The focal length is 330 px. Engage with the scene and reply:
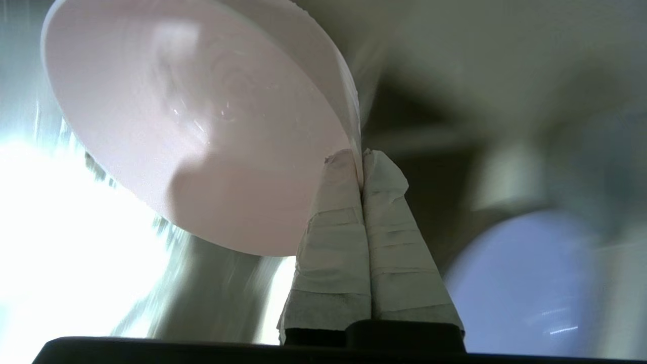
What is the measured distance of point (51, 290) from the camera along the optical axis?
0.325m

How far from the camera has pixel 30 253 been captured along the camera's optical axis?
32.0 centimetres

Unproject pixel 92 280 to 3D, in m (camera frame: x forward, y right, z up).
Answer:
(0.335, -0.243, -0.101)

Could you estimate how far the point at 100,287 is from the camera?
1.105 feet

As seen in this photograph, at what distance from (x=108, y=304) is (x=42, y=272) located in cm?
7.0

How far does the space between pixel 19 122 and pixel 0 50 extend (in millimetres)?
72

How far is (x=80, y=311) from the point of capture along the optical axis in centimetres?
33.5

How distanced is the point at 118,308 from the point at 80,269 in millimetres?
56

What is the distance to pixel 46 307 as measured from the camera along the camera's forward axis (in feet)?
1.059

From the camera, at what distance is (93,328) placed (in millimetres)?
339

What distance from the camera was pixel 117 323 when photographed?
34.4 cm

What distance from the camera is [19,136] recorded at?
30.5 centimetres

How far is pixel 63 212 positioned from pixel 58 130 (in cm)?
8.1

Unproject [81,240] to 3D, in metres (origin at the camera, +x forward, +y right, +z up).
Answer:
(0.329, -0.249, -0.058)

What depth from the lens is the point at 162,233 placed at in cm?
34.2

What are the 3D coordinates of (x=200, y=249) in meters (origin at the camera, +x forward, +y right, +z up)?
(0.360, -0.138, -0.073)
